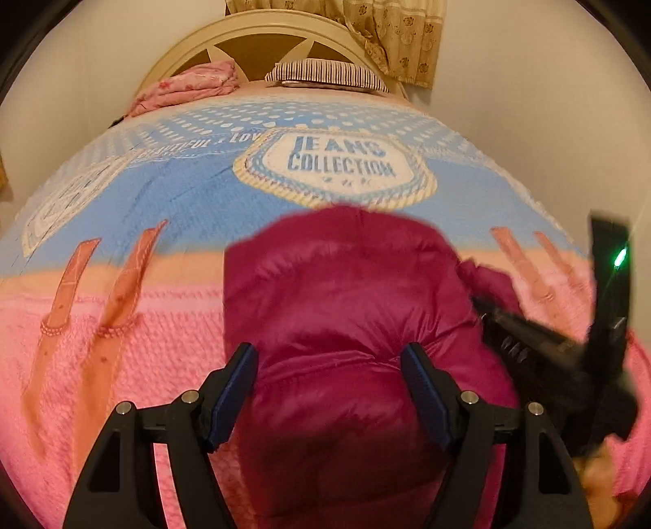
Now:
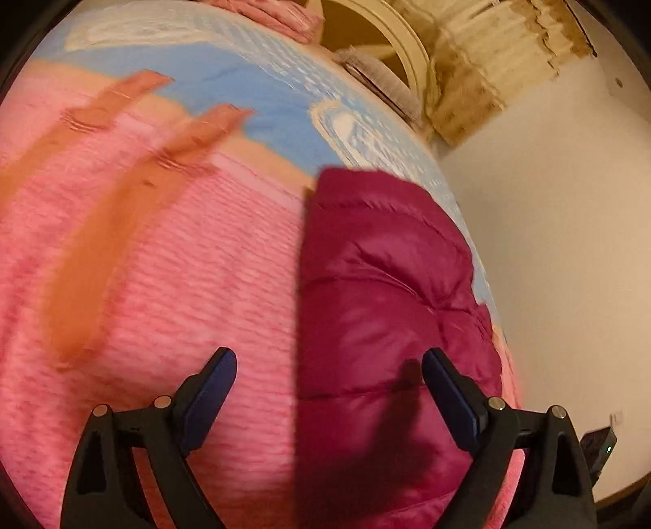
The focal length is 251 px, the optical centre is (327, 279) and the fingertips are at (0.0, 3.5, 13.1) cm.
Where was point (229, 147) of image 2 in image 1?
[151, 279]
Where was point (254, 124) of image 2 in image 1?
[173, 233]
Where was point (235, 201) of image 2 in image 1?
[162, 338]
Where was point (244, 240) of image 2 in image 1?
[176, 375]
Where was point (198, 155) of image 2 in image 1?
[129, 309]
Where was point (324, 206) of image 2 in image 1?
[228, 301]
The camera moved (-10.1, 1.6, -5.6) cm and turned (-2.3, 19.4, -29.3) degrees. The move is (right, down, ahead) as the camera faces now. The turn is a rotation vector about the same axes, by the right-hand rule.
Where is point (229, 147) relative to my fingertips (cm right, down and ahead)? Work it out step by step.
Same point in image 1: (151, 279)
Lens distortion: too large to triangulate
Depth by eye ~ 17.3 cm
Right of the camera ~ -8.0 cm
Down from the camera ~ -10.8 cm
From the fingertips = (right, down, depth) - fingertips = (-8.0, -10.8, 17.3) - (0.0, 3.5, 13.1) = (-8.0, -14.3, 4.2) cm
Between the fingers? no
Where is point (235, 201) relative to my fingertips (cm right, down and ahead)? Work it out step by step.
Same point in image 1: (162, 338)
Lens distortion: too large to triangulate
Depth by eye ~ 15.5 cm
Right of the camera ~ -6.1 cm
Down from the camera ~ -5.2 cm
From the fingertips = (right, down, depth) - fingertips = (-6.1, -5.2, 15.5) - (0.0, 3.5, 13.1) = (-6.1, -8.7, 2.4) cm
Between the fingers? no
